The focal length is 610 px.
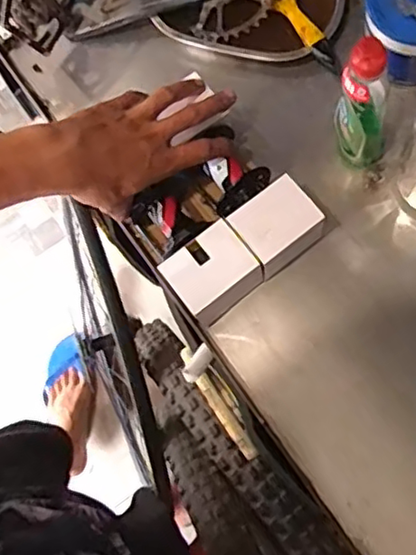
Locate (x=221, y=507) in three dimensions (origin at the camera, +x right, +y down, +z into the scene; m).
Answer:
(0.020, 0.271, 0.758)

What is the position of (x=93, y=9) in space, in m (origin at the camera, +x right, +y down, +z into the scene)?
(-0.126, -0.302, 0.678)

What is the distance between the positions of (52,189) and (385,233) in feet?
1.069

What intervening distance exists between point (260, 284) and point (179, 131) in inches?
6.60

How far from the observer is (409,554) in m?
0.535

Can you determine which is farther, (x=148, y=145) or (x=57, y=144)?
(x=148, y=145)

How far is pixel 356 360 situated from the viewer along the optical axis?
585mm

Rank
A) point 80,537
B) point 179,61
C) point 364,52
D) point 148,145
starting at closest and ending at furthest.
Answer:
1. point 364,52
2. point 148,145
3. point 80,537
4. point 179,61

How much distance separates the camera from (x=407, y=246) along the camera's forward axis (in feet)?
1.973

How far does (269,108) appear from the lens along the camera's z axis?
0.655 metres

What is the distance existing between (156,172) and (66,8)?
0.908ft

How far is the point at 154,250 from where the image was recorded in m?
0.617

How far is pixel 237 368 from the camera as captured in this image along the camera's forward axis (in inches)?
23.19

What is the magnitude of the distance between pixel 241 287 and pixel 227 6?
0.316 m

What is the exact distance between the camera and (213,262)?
0.542m

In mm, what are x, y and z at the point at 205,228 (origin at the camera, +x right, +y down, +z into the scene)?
(0, -47, 554)

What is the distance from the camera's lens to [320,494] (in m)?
0.557

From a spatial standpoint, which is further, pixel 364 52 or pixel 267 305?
pixel 267 305

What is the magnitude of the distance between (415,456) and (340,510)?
82 mm

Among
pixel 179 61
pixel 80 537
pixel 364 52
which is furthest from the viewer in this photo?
pixel 179 61

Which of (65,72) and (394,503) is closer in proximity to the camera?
(394,503)

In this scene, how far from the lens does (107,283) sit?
1015mm

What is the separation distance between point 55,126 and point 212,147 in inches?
5.45
